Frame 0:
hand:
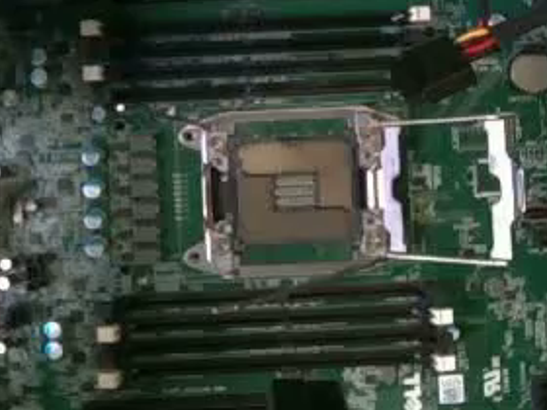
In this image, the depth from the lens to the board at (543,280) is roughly 36.9 cm.
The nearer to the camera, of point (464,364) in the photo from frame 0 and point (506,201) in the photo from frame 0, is point (506,201) in the photo from frame 0.
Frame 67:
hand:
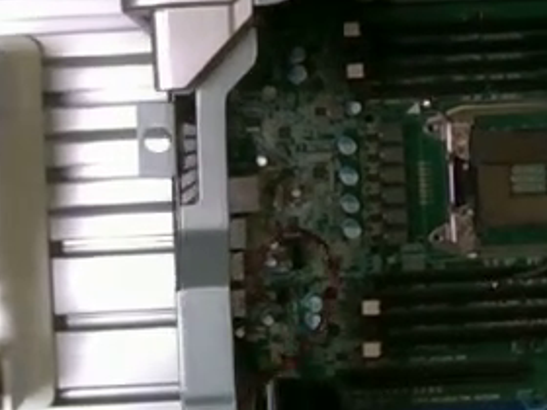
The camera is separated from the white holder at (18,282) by 40.3 cm.
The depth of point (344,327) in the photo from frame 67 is 40.1 cm.
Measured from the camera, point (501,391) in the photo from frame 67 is 40.6 cm away.
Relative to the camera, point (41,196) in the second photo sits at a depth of 40.7 cm.
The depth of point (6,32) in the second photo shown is 40.1 cm.
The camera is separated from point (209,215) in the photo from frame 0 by 35.7 cm.
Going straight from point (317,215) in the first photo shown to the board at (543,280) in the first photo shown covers 11.1 cm.
